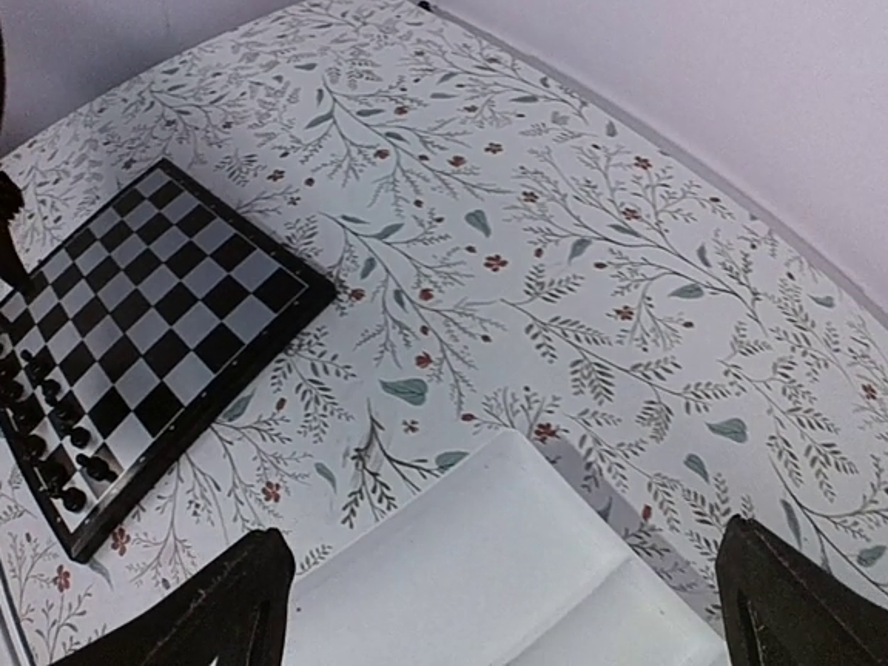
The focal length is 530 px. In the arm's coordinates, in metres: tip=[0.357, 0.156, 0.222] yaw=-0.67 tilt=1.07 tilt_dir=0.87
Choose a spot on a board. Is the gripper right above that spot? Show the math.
Board: at (159, 310)
Going straight down, the gripper lands at: (487, 602)
Gap right in the picture ≈ -0.255 m
Gap up in the picture ≈ 0.190 m
Picture right, in the arm's axes = (cos(yaw), sin(yaw)) = (cos(-0.67), sin(-0.67)) = (0.784, -0.621)
Picture up, in the arm's axes = (-sin(yaw), cos(yaw)) = (0.621, 0.784)
Move = gap right × picture right + gap up × picture up = -0.255 × (0.784, -0.621) + 0.190 × (0.621, 0.784) = (-0.082, 0.307) m
Target = tip + move = (0.357, 0.156) + (-0.082, 0.307) = (0.275, 0.463) m
Distance to move = √((-0.082)² + 0.307²) = 0.318 m
Lined up (within 0.02 m)? 0.318 ≥ 0.02, so no
